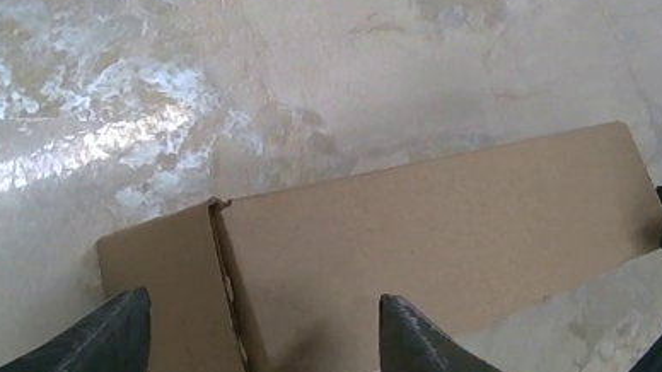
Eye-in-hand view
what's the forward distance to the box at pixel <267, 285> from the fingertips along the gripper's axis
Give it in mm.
~8 millimetres
